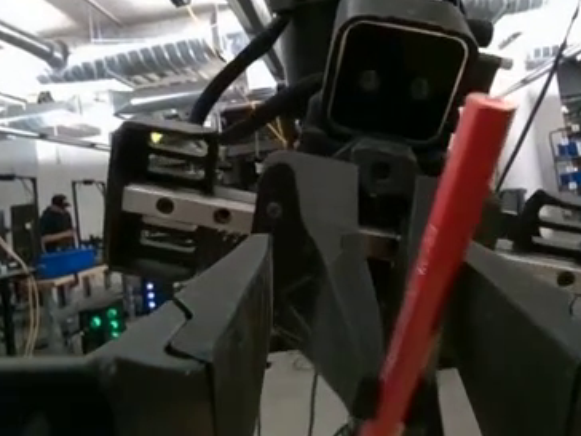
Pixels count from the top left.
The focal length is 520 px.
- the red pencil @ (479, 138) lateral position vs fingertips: right: 0.016 meters
